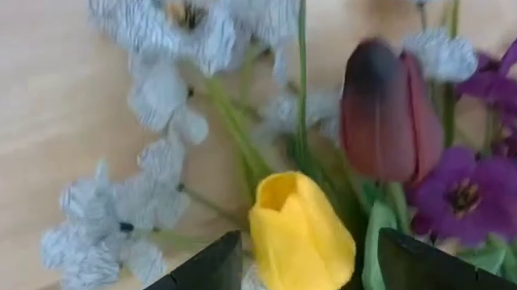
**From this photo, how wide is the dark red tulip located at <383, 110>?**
Just about 31 mm.

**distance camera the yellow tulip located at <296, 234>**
That's 99 mm.

